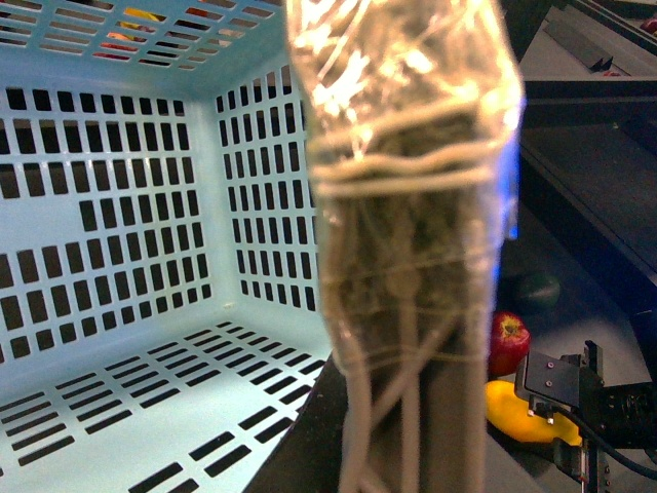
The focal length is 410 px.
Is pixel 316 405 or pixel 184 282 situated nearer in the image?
pixel 316 405

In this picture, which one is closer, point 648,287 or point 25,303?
point 25,303

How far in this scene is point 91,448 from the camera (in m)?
0.23

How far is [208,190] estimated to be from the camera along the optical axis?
1.141ft

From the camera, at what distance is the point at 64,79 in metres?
0.27

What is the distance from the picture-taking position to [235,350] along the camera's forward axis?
0.990 feet

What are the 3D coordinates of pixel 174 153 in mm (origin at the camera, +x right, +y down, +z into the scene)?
(-125, -80, 332)

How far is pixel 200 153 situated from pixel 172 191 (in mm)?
39

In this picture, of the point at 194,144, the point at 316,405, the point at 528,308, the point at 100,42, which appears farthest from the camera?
the point at 528,308

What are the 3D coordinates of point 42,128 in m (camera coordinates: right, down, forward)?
(-0.190, -0.082, 0.270)

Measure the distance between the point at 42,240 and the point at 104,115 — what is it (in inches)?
3.81

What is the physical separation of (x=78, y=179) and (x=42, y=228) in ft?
0.14

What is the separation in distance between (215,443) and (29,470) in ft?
0.32

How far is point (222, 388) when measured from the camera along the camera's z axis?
0.28m

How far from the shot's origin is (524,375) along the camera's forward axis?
354 millimetres

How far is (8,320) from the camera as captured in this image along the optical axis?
28.3 cm

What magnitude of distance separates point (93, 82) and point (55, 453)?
0.23m

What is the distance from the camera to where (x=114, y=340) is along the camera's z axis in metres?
0.31

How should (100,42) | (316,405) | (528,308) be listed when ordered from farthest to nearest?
(528,308)
(100,42)
(316,405)

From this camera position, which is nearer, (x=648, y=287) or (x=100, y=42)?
(x=100, y=42)

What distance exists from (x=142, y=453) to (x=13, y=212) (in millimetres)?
173

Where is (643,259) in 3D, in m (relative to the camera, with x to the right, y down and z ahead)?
(0.605, 0.014, 0.780)

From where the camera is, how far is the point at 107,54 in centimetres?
26.5
